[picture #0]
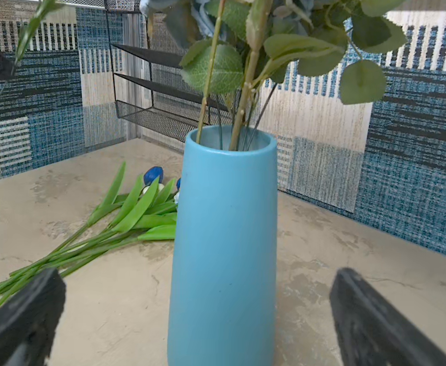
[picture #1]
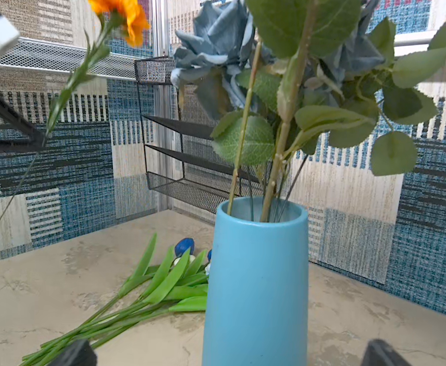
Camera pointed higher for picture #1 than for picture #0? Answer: yes
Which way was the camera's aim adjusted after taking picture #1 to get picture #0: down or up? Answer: down
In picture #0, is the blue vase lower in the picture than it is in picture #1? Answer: no
